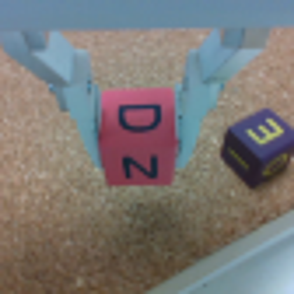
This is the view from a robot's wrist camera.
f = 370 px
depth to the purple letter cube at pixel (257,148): 0.236 m
